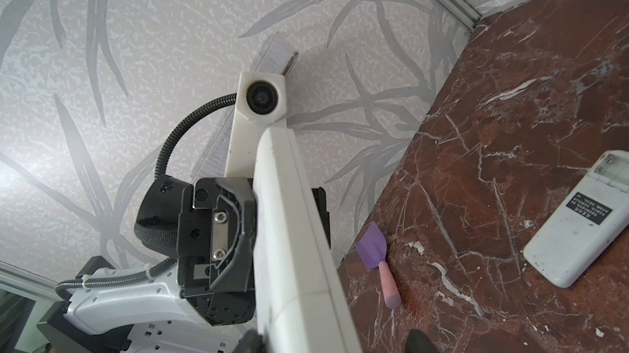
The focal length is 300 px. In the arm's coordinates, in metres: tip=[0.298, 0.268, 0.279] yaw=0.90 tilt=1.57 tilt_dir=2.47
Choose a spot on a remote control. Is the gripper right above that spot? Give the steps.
Remote control: at (298, 272)
Going straight down, the gripper lands at: (326, 342)
Gap right in the picture ≈ 0.019 m (as if seen from straight overhead; perspective puts the point's pixel left of the landing spot)
Gap up in the picture ≈ -0.001 m
Picture right, in the arm's axes = (cos(yaw), sin(yaw)) = (cos(0.90), sin(0.90)) = (0.622, 0.783)
Picture up, in the arm's axes = (-sin(yaw), cos(yaw)) = (-0.783, 0.622)
Move = gap right × picture right + gap up × picture up = 0.019 × (0.622, 0.783) + (-0.001) × (-0.783, 0.622) = (0.013, 0.014) m
New position = tip + move = (0.298, 0.268) + (0.013, 0.014) = (0.311, 0.282) m
Distance to move = √(0.013² + 0.014²) = 0.019 m
Lined up (within 0.02 m)? 0.019 < 0.02, so yes
